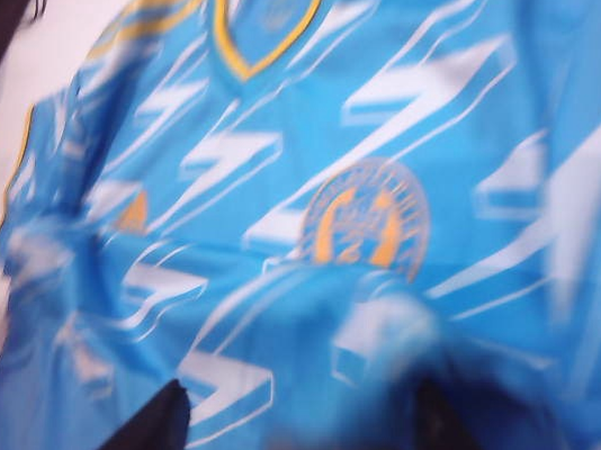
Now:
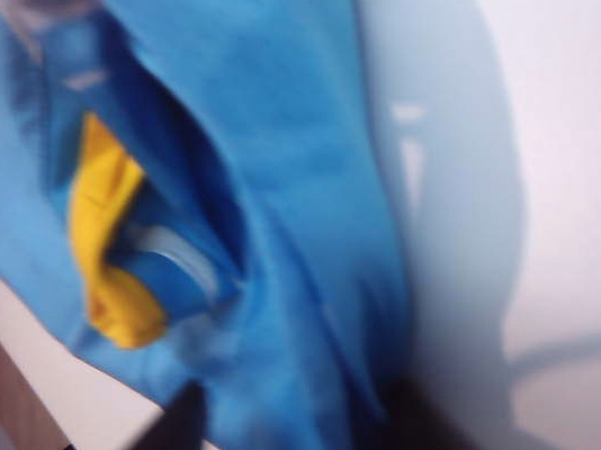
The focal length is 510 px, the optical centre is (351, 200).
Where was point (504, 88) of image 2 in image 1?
out of view
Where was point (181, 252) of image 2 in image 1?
out of view
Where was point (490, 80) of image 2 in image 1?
out of view
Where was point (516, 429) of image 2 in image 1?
out of view
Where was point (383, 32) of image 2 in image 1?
out of view
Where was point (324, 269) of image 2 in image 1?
out of view
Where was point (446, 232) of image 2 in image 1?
out of view
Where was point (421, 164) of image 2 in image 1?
out of view
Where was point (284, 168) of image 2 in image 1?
out of view
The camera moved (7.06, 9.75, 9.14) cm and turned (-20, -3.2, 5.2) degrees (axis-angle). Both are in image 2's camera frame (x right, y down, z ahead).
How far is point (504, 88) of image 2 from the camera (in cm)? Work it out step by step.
Match in image 1: out of view, so can't triangulate
Depth: about 8.9 cm
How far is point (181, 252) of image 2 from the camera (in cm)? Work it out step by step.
Match in image 1: out of view, so can't triangulate
Depth: about 13.2 cm
